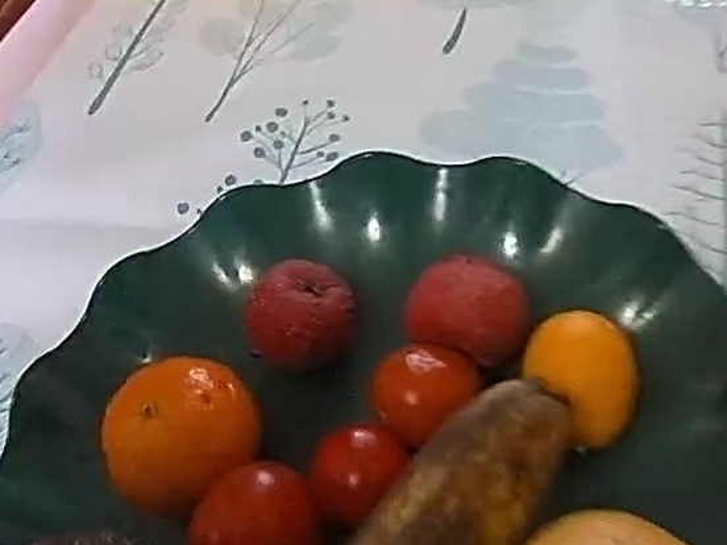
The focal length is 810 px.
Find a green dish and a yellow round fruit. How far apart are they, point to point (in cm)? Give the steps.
Green dish: at (717, 458), depth ≈ 20.6 cm
Yellow round fruit: at (577, 357), depth ≈ 20.6 cm
Offset in the image plane ≈ 4.7 cm
Depth offset = 20.6 - 20.6 = 0.0 cm
Straight-line distance = √(offset in the image plane² + depth offset²) = √(4.7² + 0.0²) = 4.7 cm
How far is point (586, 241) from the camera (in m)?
0.235
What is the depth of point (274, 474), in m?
0.201
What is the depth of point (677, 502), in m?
0.207
